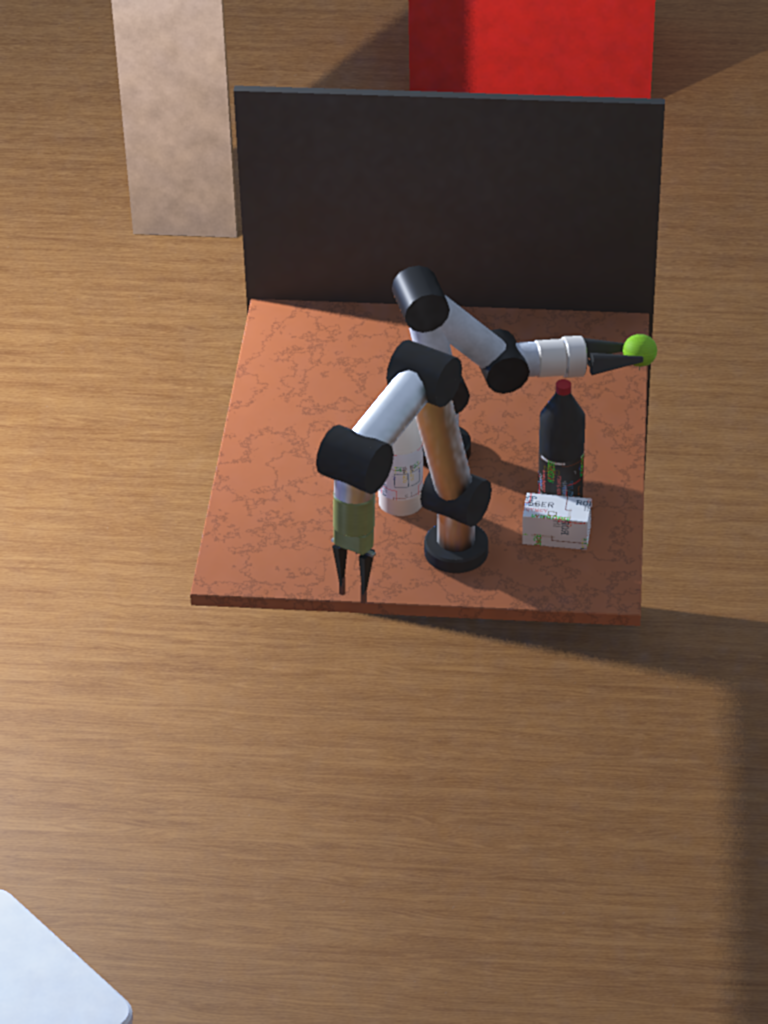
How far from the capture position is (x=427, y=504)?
17.550 ft

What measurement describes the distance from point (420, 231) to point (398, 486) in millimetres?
704

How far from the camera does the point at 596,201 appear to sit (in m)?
5.854

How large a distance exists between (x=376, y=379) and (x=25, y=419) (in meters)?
1.585

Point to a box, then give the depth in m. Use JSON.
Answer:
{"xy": [556, 521], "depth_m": 5.421}

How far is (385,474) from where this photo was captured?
496.1 centimetres

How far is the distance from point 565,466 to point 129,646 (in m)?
1.508

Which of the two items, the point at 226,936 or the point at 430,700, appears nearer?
the point at 226,936

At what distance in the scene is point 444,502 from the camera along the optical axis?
532.1cm

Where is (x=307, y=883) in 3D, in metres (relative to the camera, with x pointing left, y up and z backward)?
(0.162, -0.785, -5.972)

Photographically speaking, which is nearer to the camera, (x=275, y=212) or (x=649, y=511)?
(x=275, y=212)

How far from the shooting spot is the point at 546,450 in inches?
213.15

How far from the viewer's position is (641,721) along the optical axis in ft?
20.734

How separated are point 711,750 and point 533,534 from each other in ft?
3.371

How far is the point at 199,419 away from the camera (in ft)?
23.515

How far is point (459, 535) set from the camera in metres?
5.379

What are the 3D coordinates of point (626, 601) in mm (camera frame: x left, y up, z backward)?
(-458, -169, -5343)

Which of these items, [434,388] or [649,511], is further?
[649,511]
